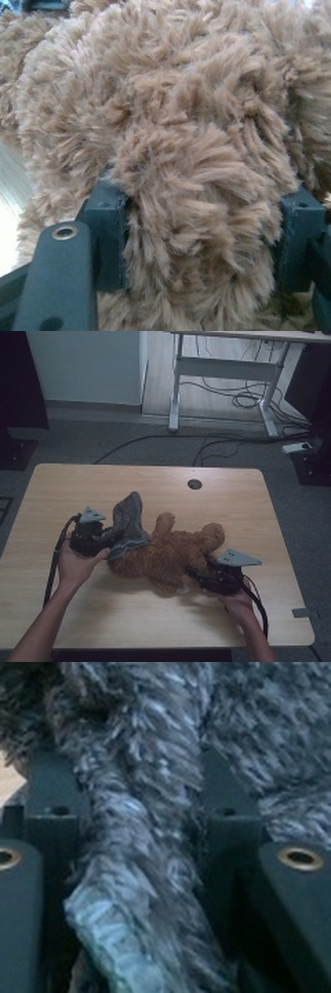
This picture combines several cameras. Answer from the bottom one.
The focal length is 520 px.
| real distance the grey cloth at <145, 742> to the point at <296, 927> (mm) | 42 |
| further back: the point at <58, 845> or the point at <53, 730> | point at <53, 730> |
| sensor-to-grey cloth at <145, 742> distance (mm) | 93 |
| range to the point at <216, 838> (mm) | 87 |
